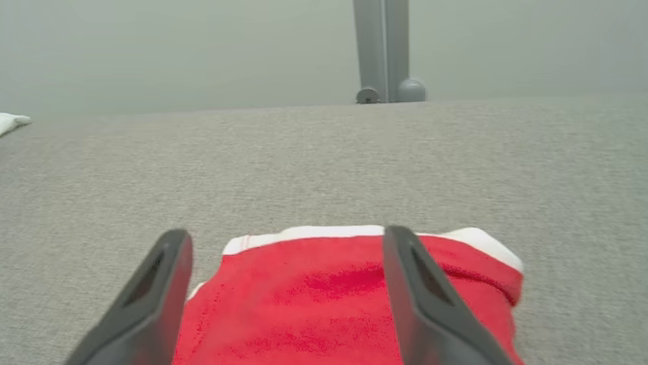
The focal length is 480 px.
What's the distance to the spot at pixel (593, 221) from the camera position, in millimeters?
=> 286 mm.
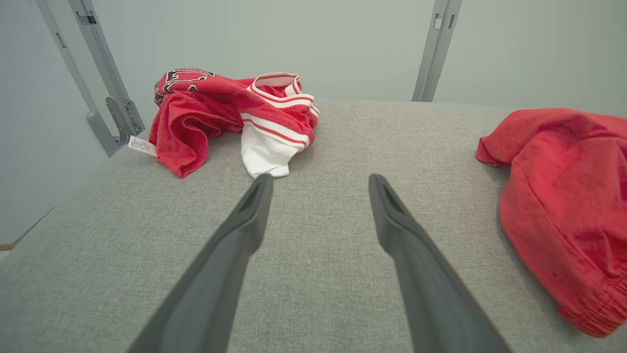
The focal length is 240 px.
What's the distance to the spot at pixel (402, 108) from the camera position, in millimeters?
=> 414 mm.
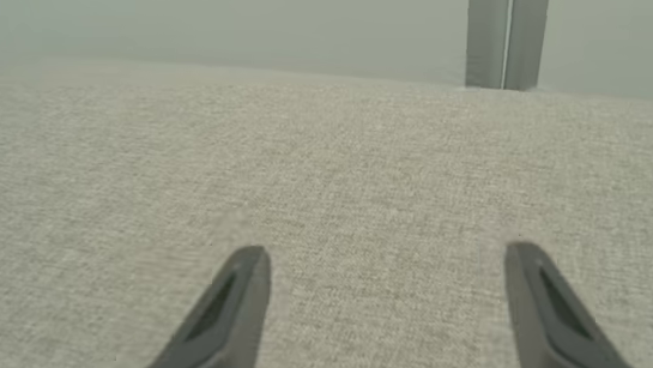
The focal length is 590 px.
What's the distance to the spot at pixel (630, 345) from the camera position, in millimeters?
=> 131 mm.
